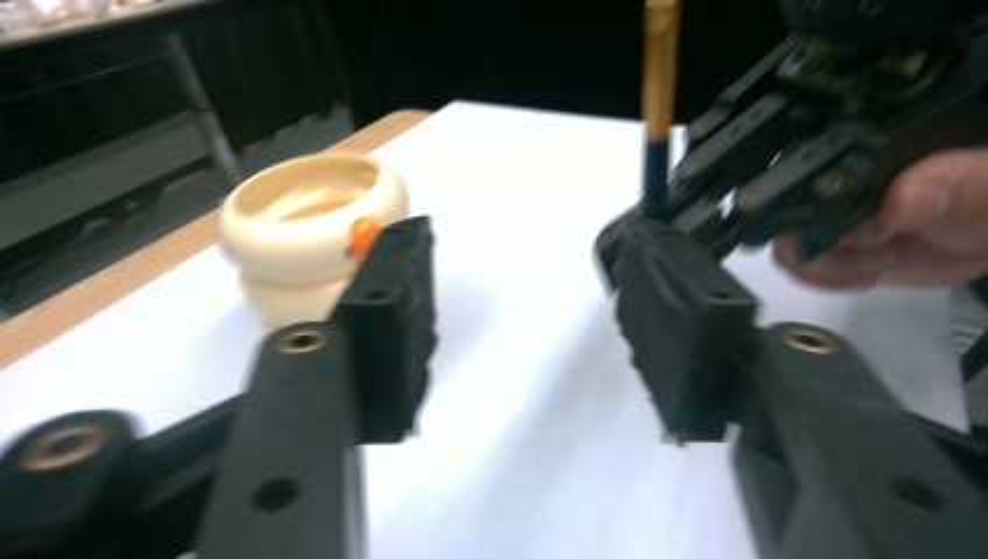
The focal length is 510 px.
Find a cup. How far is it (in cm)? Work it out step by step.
Location: (304, 234)
Edges: (240, 271), (405, 188)
Apparent size = sqrt((405 - 240)^2 + (271 - 188)^2) = 185 px
True size ≈ 9.4 cm
Distance from the camera = focal length * true size / apparent size = 510 * 9.4 / 185 = 25.9 cm
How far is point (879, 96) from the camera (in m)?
0.161
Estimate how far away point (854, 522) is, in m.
0.049
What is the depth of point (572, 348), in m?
0.301
